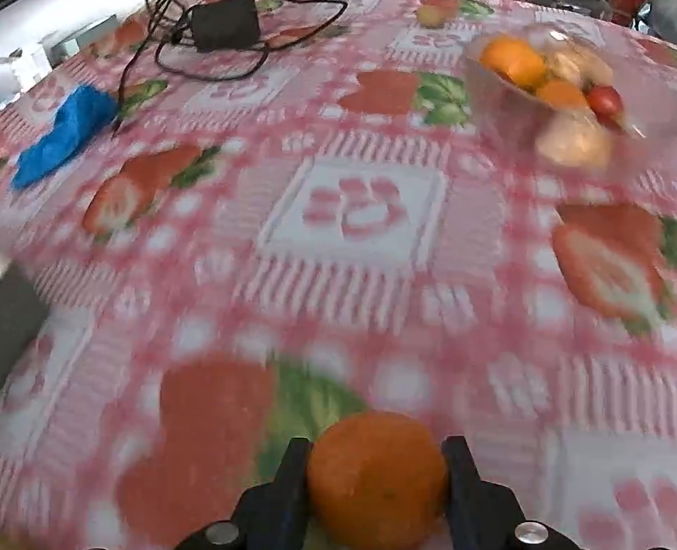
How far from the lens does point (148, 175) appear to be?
243mm

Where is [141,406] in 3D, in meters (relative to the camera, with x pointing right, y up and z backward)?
(-0.072, -0.045, -0.143)

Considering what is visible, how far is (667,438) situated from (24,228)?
1.160ft

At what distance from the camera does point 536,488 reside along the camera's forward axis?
10.8cm

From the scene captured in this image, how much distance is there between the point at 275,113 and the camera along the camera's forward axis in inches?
10.55

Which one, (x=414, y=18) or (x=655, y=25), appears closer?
(x=414, y=18)

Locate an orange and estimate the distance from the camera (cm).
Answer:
[377,481], 8.7 cm

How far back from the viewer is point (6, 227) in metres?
0.245

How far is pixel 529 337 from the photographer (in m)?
0.143

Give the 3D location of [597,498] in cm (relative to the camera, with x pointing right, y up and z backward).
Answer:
(7.7, -6.5, -10.2)

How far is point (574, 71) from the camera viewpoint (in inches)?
7.92

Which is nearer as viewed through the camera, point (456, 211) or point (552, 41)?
point (456, 211)

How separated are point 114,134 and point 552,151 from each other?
11.62 inches

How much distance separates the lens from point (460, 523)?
80mm

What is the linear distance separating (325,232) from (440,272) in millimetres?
53

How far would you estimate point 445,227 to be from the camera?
0.602ft

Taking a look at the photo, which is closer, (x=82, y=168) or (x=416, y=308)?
(x=416, y=308)

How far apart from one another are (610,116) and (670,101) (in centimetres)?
4.3
